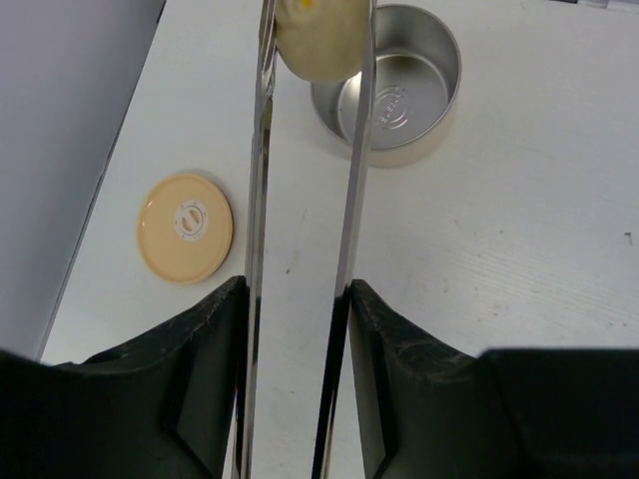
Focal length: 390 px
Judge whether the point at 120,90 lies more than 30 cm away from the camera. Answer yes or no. Yes
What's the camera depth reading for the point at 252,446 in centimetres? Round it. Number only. 38
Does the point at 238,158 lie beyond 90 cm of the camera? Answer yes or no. No
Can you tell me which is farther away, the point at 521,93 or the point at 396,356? point at 521,93
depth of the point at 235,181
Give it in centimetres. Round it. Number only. 41
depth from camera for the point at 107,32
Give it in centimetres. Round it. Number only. 46
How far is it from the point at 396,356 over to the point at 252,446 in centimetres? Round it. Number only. 36
